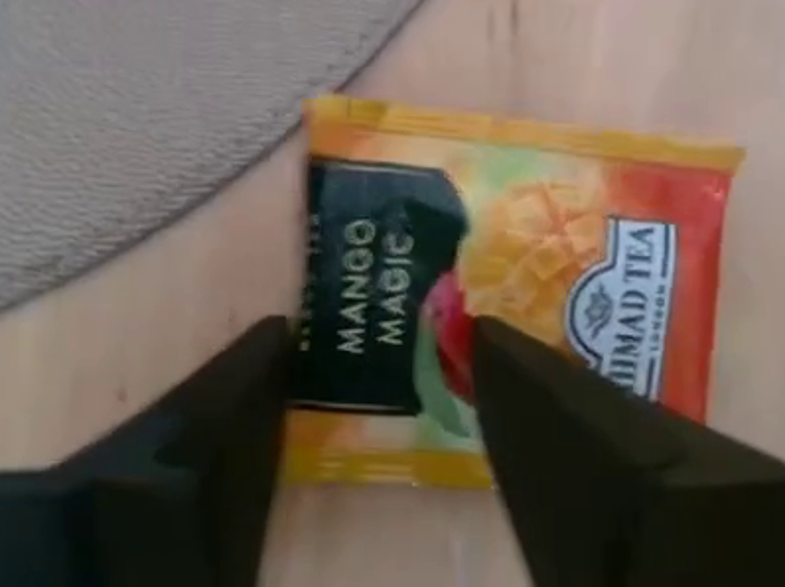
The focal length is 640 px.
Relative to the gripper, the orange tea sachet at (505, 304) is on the right.
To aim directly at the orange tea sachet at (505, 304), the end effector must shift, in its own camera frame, up.
